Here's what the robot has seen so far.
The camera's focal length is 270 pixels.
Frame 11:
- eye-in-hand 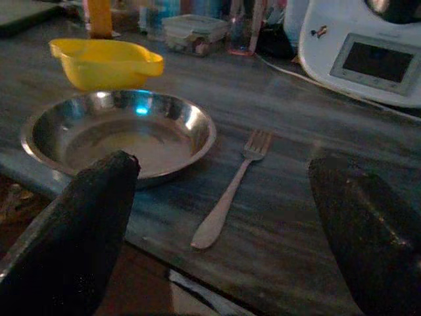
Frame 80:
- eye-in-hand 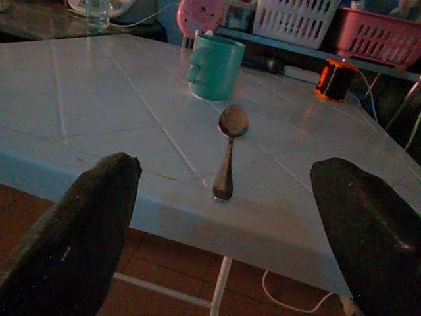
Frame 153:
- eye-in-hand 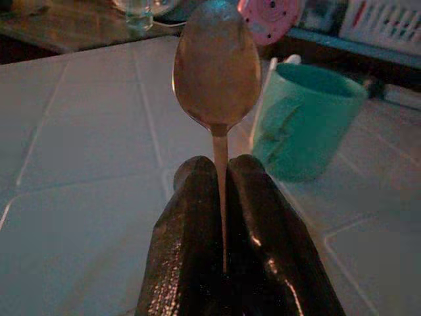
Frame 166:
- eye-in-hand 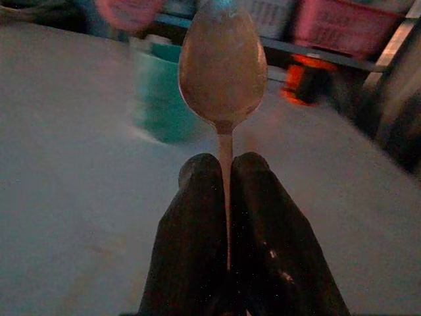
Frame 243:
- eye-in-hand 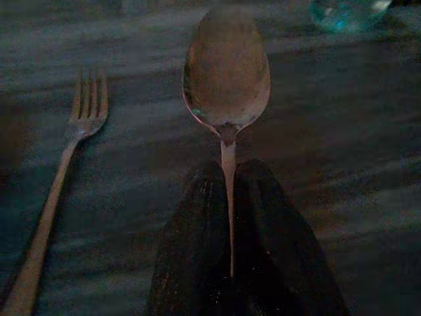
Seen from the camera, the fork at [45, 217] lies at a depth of 105 mm.
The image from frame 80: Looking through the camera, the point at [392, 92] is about 859 mm away.
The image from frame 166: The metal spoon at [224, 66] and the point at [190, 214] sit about 76 mm from each other.
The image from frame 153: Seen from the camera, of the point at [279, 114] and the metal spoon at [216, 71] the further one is the point at [279, 114].
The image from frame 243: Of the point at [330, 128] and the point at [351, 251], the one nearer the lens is the point at [351, 251].
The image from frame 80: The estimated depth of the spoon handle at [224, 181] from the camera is 229 mm.
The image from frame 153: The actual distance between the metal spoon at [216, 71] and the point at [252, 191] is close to 64 mm.
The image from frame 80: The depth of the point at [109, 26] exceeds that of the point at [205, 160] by 582 mm.
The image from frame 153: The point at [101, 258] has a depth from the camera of 143 mm.
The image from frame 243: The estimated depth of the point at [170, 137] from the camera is 132 mm.
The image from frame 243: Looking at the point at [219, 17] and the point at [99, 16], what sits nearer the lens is the point at [219, 17].
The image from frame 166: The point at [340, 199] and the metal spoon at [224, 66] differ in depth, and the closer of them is the metal spoon at [224, 66].
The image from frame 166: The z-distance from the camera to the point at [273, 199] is 68 mm.
